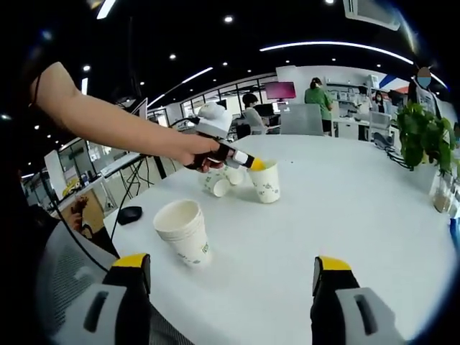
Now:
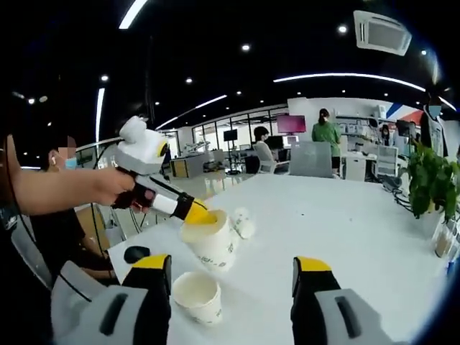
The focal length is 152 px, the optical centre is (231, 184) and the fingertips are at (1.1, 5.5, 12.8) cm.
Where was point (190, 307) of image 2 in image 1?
[174, 235]
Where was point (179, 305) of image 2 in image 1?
[162, 234]
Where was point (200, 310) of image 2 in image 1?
[185, 242]
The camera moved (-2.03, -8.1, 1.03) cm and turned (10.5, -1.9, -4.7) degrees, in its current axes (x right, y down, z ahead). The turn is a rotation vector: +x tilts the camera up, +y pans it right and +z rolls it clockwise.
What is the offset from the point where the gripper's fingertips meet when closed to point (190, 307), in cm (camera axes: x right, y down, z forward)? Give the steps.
Same point in image 1: (174, 235)
Lens distortion: too large to triangulate
Estimated depth ≈ 14.8 cm
Right of the camera ≈ -5.4 cm
Down from the camera ≈ 16.7 cm
Offset = (right, down, depth) − fingertips = (-5.4, 16.7, 14.8) − (1.1, 5.5, 12.8) = (-6.5, 11.2, 2.0) cm
Between the fingers? no
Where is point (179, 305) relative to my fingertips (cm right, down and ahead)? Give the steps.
Same point in image 1: (162, 234)
Lens distortion: too large to triangulate
Estimated depth ≈ 15.4 cm
Right of the camera ≈ -7.3 cm
Down from the camera ≈ 17.1 cm
Offset = (right, down, depth) − fingertips = (-7.3, 17.1, 15.4) − (1.1, 5.5, 12.8) = (-8.4, 11.6, 2.6) cm
Between the fingers? no
